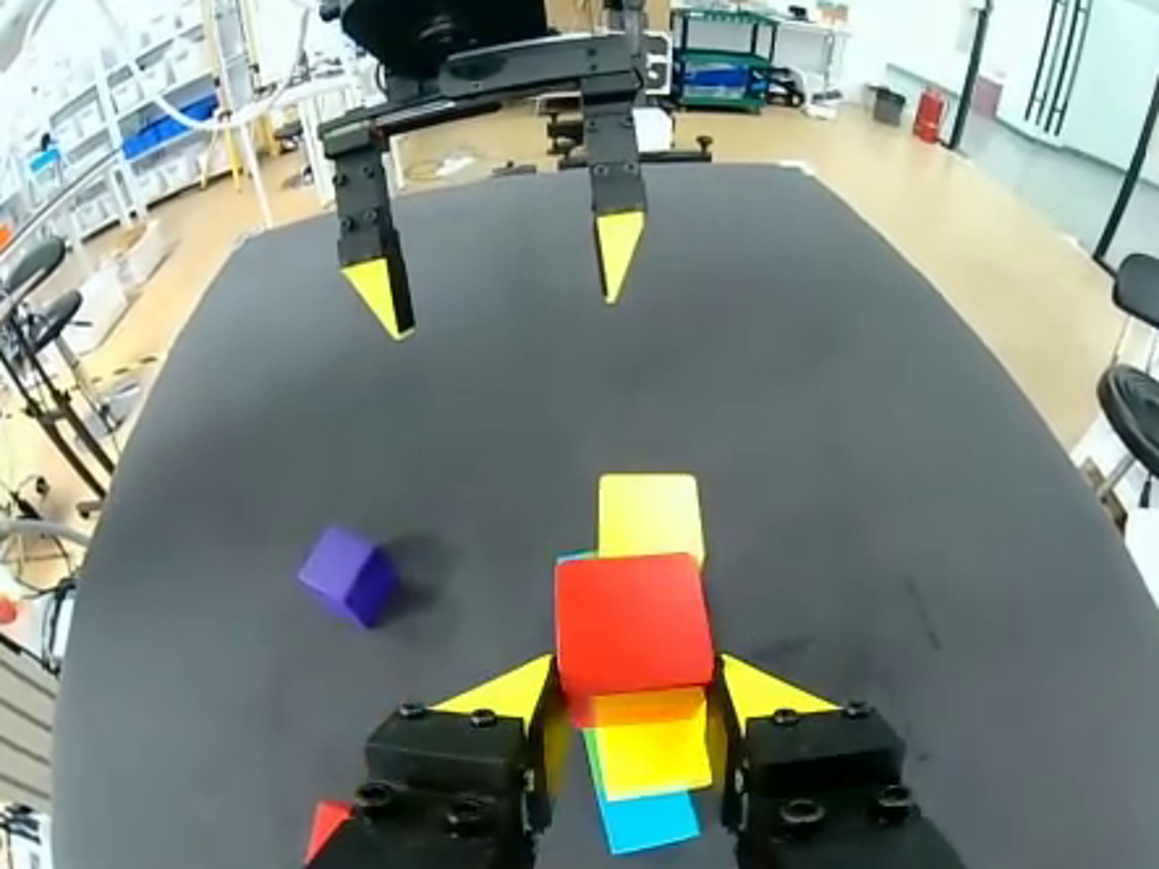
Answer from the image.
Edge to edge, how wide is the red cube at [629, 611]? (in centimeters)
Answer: 2.8 centimeters
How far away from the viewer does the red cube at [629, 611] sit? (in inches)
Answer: 4.0 inches
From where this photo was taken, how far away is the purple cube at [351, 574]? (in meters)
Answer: 0.205 meters
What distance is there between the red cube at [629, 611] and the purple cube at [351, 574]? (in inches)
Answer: 6.4 inches
